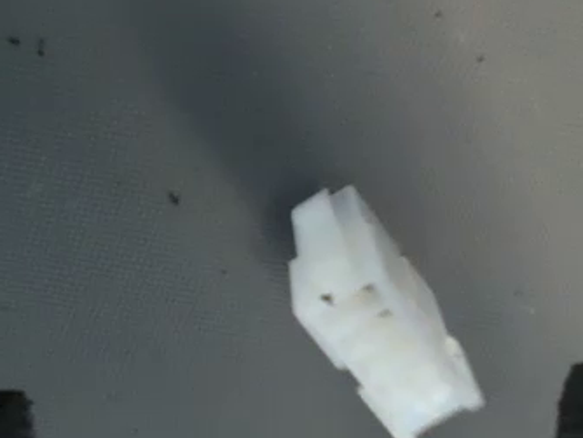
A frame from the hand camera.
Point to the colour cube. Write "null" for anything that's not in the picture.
null

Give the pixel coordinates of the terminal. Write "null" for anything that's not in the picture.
column 379, row 339

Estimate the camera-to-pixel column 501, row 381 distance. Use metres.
0.158

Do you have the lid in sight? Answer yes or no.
No.

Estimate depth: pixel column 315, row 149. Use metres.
0.138

